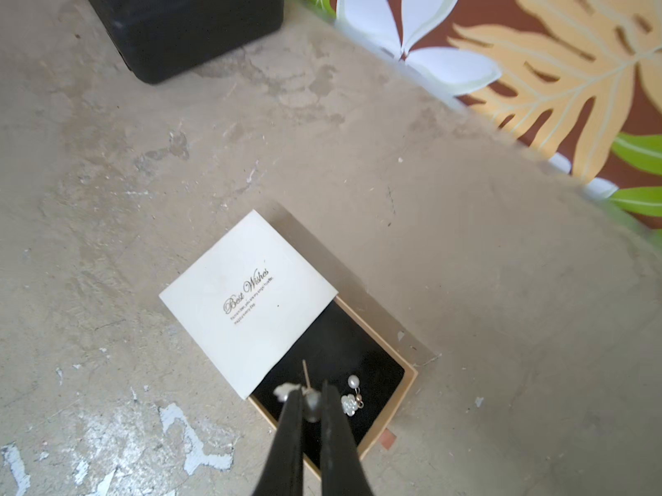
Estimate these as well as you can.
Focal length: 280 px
**Question:** Compute the depth of the spot at (343, 220) in camera coordinates. Give it in mm. Digits only.
**Answer:** 264

**Question:** Could you check which is nearer to the camera, the spot at (298, 408) or the spot at (365, 359)?
**Answer:** spot at (298, 408)

**Question:** Check the photo: how much farther is the spot at (17, 124) than the spot at (494, 424) in mm? Digits only.
**Answer:** 37

**Question:** Need depth of the spot at (592, 25) from the camera. Give it in mm. Digits only.
**Answer:** 254

**Question:** Does the spot at (391, 81) lie beyond 800 millimetres of the camera? Reply YES or NO.
**Answer:** NO

**Question:** What's the spatial distance between the spot at (365, 359) and the spot at (494, 424) in mm? Digits only.
**Answer:** 110

